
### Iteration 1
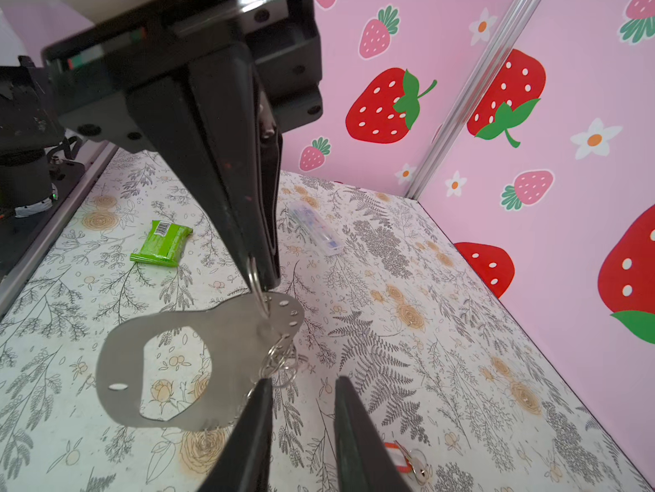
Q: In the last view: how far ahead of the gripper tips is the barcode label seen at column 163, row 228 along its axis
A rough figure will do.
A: About 280 millimetres

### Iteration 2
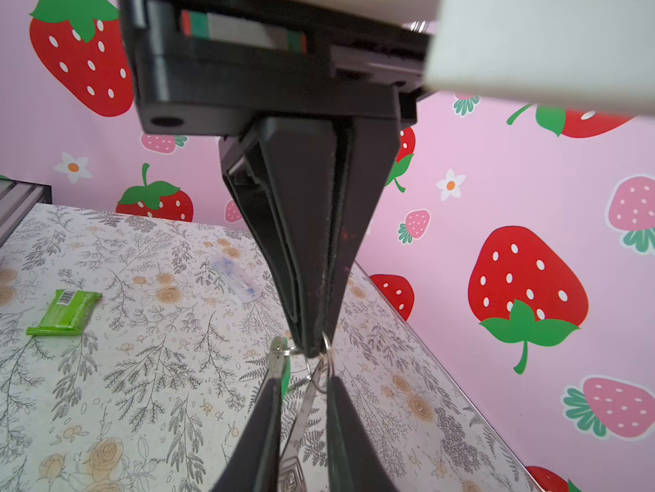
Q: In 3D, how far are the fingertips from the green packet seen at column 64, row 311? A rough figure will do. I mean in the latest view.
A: About 406 millimetres
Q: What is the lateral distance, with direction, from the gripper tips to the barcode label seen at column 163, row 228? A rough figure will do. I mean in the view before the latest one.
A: Left by 183 millimetres
